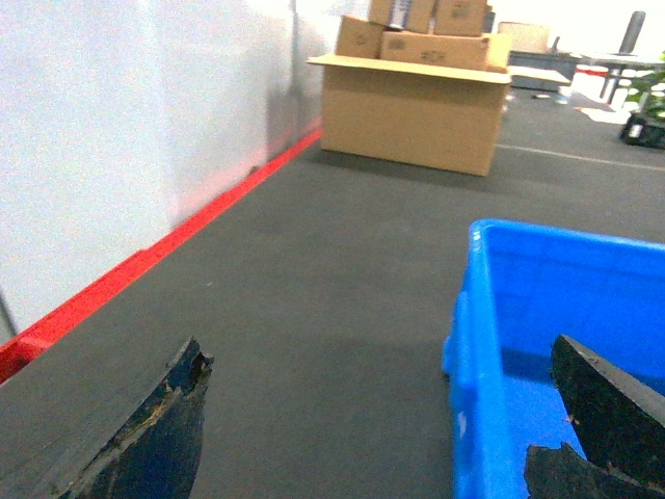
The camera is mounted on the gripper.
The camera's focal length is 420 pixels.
Which is nearer in depth, the surface at (x=20, y=438) or the surface at (x=342, y=256)?
surface at (x=20, y=438)
What's the depth to the surface at (x=209, y=439) in metres?
0.388
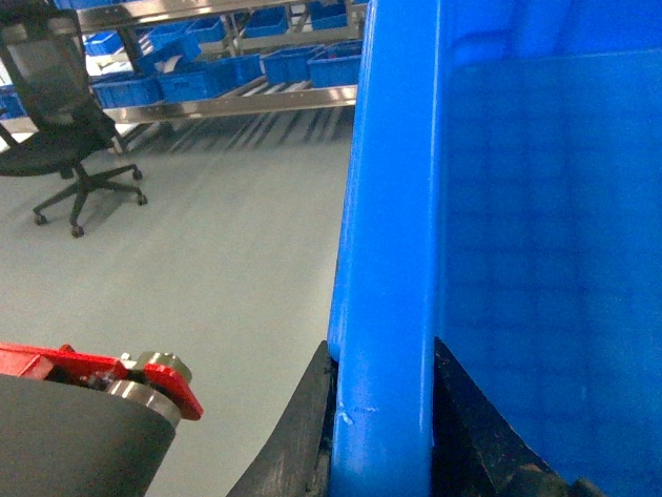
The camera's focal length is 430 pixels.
Which is nearer in depth, the surface at (x=640, y=416) or the surface at (x=337, y=306)?
surface at (x=337, y=306)
What's the depth to the box @ (x=393, y=206) in metres?
0.078
